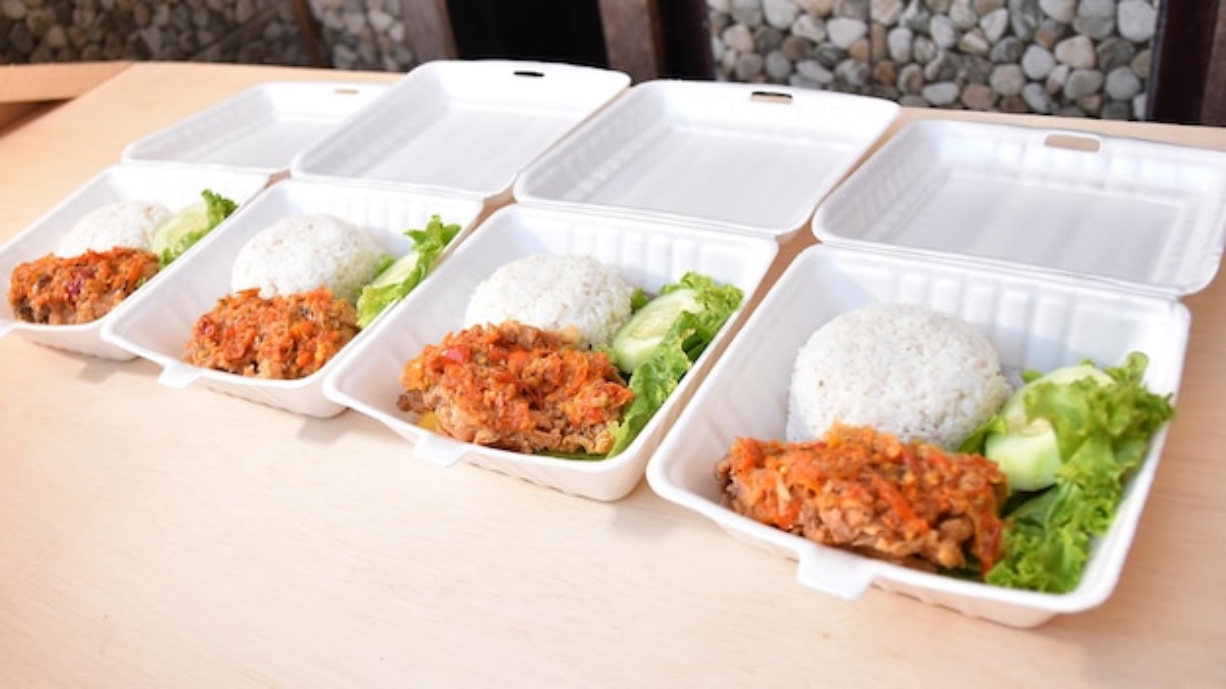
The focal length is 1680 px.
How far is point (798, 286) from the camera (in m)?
0.892
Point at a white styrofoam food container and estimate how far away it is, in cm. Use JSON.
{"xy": [512, 243], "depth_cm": 101.0}
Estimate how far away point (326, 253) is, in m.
1.013
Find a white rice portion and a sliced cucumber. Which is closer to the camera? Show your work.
White rice portion: pixel (895, 376), depth ≈ 82.5 cm
Sliced cucumber: pixel (651, 327), depth ≈ 91.8 cm
Compare the depths: 82.5 < 91.8
Answer: white rice portion
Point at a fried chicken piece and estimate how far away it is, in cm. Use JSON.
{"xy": [872, 496], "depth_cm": 74.8}
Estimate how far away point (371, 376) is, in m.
0.910
